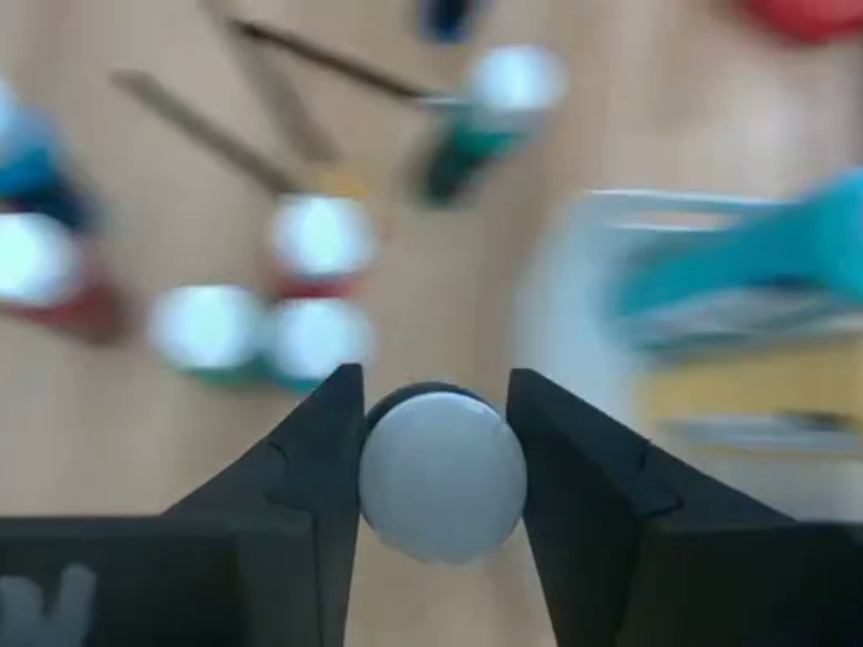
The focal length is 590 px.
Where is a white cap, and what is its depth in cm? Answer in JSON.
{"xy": [443, 459], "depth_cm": 8.8}
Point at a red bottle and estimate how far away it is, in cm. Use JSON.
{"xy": [20, 266], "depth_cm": 17.2}
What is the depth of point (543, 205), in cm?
32.4
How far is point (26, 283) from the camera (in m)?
0.172
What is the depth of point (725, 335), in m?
0.259
